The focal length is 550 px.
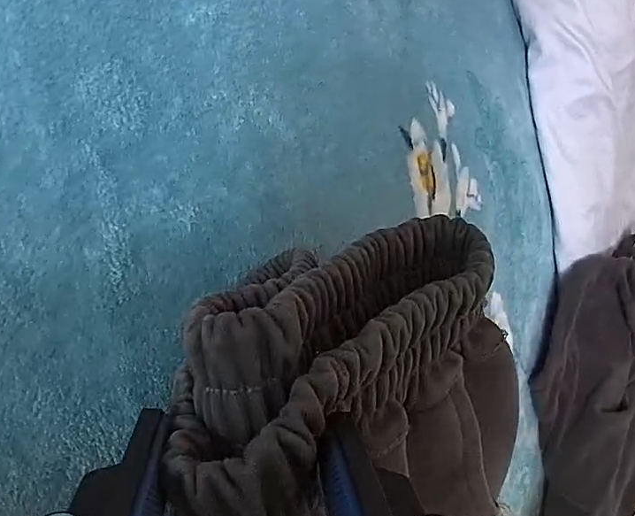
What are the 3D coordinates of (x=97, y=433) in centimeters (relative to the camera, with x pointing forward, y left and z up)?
(14.1, 6.2, -5.1)

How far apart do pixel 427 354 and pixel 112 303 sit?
92mm

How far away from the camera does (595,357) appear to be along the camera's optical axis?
1.568 ft

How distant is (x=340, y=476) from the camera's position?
0.308ft

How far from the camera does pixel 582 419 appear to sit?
1.535 feet

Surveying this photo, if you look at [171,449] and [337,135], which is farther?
[337,135]

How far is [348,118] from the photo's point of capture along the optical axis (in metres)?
0.241

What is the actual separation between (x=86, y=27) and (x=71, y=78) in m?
0.018

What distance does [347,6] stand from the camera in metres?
0.246

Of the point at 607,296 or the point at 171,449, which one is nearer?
the point at 171,449

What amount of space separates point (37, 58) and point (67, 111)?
0.059ft

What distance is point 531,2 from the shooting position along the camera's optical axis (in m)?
0.432

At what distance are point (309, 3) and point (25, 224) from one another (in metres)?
0.160

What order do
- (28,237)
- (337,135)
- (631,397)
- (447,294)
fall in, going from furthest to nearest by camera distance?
(631,397), (337,135), (447,294), (28,237)

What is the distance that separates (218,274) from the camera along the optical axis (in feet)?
0.589

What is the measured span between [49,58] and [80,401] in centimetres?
9.7

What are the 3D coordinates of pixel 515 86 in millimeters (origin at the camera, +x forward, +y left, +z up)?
(430, -173, 146)

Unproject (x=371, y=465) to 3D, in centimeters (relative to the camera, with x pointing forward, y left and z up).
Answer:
(9.5, -1.1, -3.8)

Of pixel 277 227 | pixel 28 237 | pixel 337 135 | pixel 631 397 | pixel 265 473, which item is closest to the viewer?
pixel 265 473

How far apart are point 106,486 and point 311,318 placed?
0.217 ft

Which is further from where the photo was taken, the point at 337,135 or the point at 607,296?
the point at 607,296

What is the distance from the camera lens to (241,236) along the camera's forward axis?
0.188 m

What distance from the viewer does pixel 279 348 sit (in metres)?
0.120
